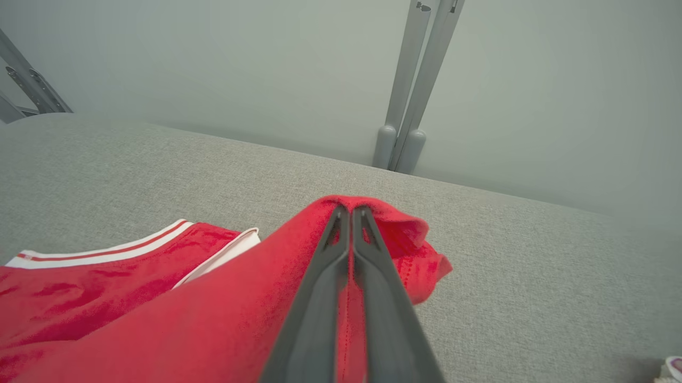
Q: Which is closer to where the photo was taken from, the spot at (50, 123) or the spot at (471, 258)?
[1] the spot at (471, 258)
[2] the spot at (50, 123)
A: 1
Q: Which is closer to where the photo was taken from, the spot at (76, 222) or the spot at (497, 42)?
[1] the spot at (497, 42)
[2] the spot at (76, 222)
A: 2
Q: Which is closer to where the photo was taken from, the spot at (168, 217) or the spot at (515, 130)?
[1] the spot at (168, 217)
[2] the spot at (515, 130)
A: 1
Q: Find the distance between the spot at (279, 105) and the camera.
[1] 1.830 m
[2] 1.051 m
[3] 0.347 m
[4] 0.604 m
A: 4
